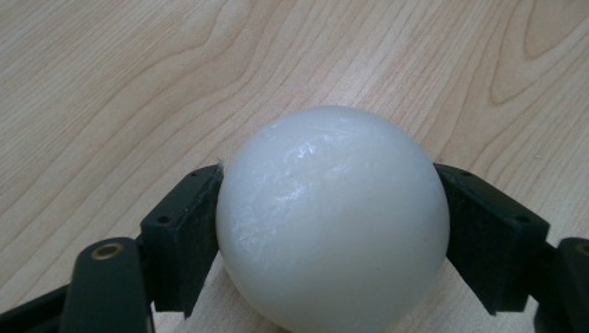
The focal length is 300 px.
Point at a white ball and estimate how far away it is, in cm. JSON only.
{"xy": [334, 225], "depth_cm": 7.0}
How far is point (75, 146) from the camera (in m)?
0.123
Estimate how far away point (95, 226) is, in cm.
11.4
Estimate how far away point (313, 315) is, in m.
0.071
